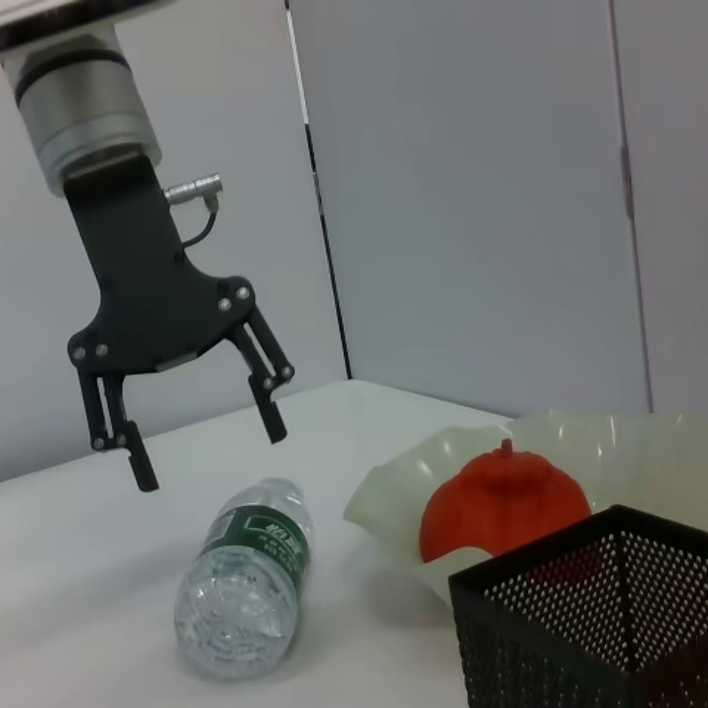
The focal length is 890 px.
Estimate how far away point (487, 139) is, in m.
0.70
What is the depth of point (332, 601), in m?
0.50
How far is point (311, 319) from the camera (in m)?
0.97
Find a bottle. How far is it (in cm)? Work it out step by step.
Position in the image: (247, 589)
Opposite edges: (187, 569), (302, 587)
Size in the image = √((302 − 187)² + (587 − 569)²) = 116 px
True size ≈ 5.8 cm
Depth = focal length × true size ÷ size in the image = 890 × 5.8 ÷ 116 = 44.5 cm
